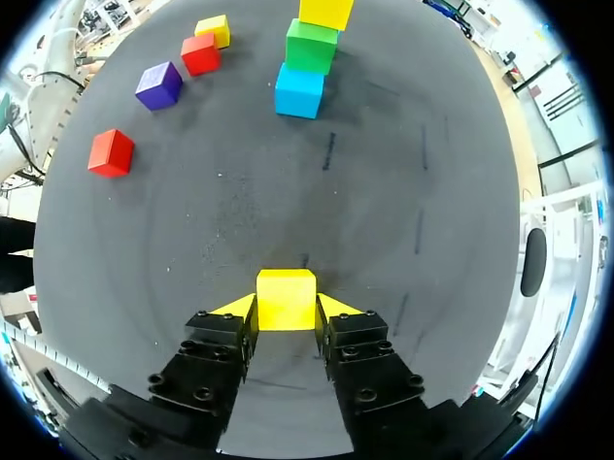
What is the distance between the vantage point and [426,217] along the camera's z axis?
0.470 ft

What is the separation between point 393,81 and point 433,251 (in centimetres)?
16.4

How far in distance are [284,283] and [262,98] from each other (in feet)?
0.45

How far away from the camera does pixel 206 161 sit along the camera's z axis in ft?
0.41

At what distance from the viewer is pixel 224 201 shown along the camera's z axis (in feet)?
0.41

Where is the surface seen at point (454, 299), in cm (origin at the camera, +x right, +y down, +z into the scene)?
(13.5, 6.4, 14.4)

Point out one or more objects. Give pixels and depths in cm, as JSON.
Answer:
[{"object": "yellow cube", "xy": [286, 292], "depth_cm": 9.9}]

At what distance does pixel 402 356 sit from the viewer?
135 millimetres

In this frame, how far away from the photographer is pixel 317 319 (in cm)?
9.3

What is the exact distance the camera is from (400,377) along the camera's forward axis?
0.157 feet

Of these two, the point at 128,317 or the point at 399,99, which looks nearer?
the point at 128,317

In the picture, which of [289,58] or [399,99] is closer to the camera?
[289,58]

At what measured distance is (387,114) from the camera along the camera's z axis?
14.5 centimetres

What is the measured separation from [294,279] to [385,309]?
80mm

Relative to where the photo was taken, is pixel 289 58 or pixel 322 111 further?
pixel 322 111

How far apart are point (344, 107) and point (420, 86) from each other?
0.353 feet

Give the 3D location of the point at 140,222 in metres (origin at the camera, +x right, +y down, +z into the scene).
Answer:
(-0.125, -0.004, 0.117)

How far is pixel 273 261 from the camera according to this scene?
0.13m
